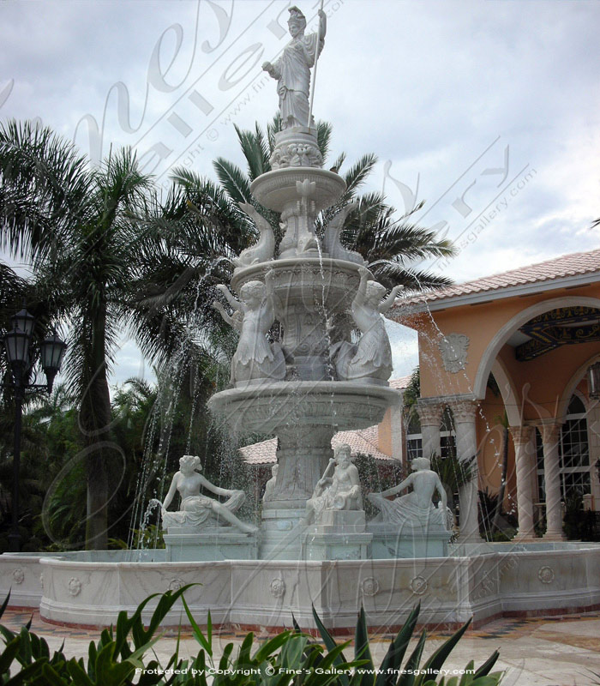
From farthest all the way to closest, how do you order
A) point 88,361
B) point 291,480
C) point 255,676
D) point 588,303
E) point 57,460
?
point 57,460, point 588,303, point 88,361, point 291,480, point 255,676

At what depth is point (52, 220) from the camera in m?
13.2

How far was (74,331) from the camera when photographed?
13.1m

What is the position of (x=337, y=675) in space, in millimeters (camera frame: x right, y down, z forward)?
(116, 1038, 2414)

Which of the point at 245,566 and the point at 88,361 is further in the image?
the point at 88,361

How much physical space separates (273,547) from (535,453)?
47.3 feet

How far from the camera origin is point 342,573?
640 centimetres

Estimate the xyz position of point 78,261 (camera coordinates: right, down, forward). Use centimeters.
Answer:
(-360, -133, 1257)

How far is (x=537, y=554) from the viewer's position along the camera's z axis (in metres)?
7.76

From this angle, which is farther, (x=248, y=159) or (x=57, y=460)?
(x=57, y=460)

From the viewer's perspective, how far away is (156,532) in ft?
40.3

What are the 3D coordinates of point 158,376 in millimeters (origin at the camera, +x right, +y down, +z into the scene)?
(-2958, 706, 16109)

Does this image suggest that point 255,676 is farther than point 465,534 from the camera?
No

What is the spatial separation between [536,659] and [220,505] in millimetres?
3666

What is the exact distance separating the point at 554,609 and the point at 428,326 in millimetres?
10020

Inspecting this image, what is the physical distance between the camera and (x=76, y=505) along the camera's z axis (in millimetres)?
19312

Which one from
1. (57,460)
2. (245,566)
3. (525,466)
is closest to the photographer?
(245,566)

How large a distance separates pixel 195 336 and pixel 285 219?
552 cm

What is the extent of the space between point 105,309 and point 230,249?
3788 mm

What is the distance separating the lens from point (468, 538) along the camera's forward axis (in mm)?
14516

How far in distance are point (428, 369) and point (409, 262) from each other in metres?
2.49

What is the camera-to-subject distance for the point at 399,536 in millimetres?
8359

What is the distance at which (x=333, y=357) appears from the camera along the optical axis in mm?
9469
